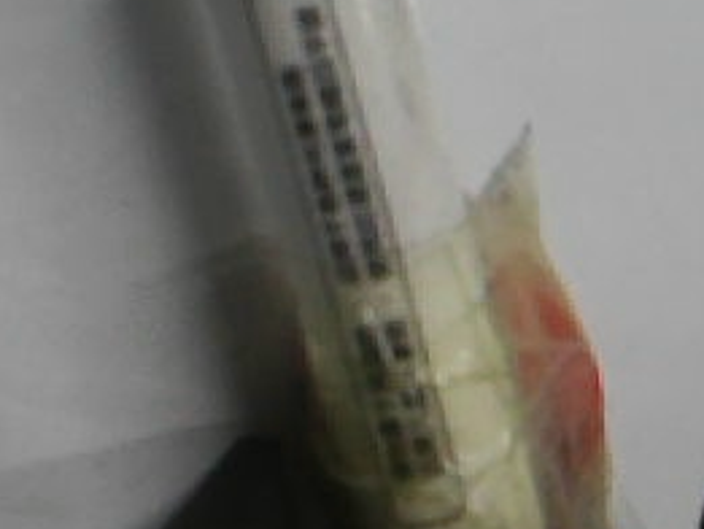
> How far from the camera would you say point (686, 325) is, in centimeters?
13.4 centimeters
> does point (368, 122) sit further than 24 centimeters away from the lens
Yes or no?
no
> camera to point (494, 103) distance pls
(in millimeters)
123 millimeters
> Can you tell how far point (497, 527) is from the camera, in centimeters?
10.9 centimeters
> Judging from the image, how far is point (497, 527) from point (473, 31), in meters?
0.044 meters
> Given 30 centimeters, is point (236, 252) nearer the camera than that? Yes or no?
yes
